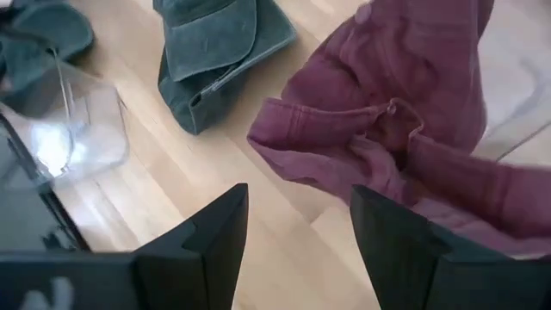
How far left/right must the TCP travel to sit in line with the red fabric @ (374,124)?
1) left by 7 centimeters 2) right by 7 centimeters
2

Give the lateral move that would center the gripper on the grey hat @ (200,96).
1) left by 11 centimeters 2) right by 11 centimeters
1

what is distance of the red fabric to the camera
1) 41 centimeters 2) 13 centimeters 3) 7 centimeters 4) 23 centimeters
4

